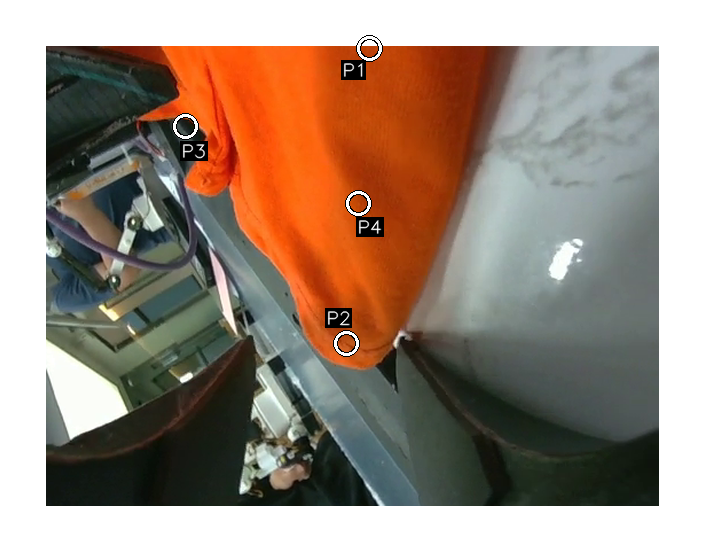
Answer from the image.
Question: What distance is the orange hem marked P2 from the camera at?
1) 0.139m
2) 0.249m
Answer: 1

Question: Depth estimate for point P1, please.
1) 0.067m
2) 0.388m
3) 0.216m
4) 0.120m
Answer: 1

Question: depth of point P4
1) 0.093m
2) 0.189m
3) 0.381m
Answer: 1

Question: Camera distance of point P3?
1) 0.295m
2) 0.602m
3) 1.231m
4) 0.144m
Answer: 1

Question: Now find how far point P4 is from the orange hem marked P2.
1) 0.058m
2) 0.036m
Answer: 1

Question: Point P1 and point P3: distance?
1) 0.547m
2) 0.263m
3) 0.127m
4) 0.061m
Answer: 2

